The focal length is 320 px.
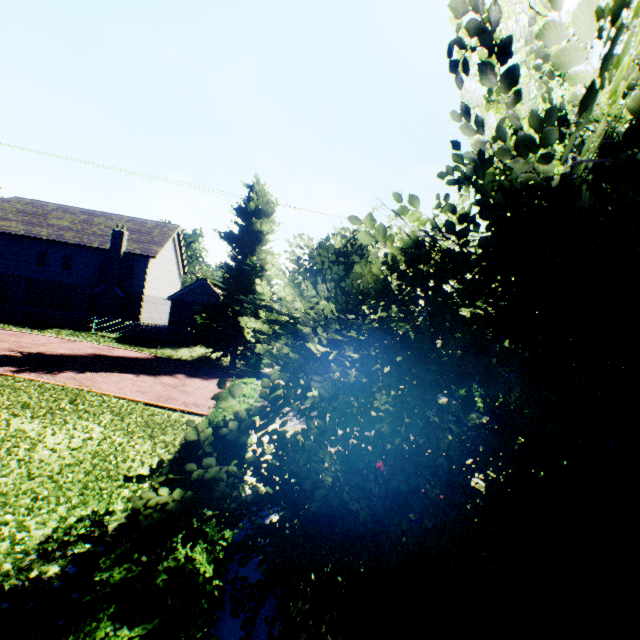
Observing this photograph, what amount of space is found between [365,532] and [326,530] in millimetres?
205

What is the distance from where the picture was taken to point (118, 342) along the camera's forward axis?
23875 mm

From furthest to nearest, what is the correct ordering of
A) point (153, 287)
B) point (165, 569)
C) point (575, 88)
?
point (153, 287) > point (575, 88) > point (165, 569)

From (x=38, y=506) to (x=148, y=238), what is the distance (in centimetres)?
2943

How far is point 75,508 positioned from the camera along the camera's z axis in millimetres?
6121

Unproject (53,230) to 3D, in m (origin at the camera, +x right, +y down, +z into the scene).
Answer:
(-23.71, -7.96, 28.47)

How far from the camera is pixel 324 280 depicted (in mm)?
8312

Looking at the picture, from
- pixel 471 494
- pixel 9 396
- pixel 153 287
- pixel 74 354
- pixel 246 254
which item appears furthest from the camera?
pixel 153 287

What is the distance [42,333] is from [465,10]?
27716 millimetres

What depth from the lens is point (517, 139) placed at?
1399mm

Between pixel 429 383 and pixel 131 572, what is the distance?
3.71m

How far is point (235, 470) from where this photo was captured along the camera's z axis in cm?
141

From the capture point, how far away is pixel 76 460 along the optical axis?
7.62 m

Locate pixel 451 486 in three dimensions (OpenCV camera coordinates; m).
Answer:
(0.65, 0.83, 1.59)

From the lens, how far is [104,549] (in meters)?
5.36

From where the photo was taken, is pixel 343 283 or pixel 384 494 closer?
pixel 343 283

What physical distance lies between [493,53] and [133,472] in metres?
9.62

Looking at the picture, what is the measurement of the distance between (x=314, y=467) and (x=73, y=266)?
3445 cm

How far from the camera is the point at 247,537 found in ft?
5.13

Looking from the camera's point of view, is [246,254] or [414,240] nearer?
[414,240]

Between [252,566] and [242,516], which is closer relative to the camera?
[242,516]

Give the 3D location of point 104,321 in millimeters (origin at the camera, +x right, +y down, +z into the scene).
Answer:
(-17120, 119, 25422)

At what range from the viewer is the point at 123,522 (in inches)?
237
